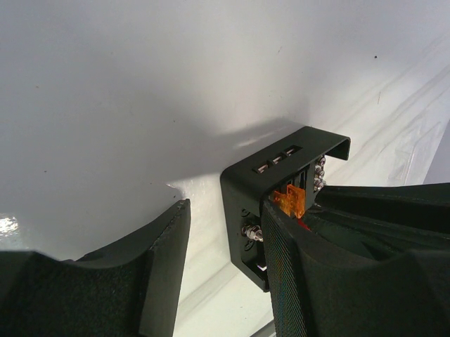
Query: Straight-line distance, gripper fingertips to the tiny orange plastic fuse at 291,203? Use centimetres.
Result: approx. 4.6 cm
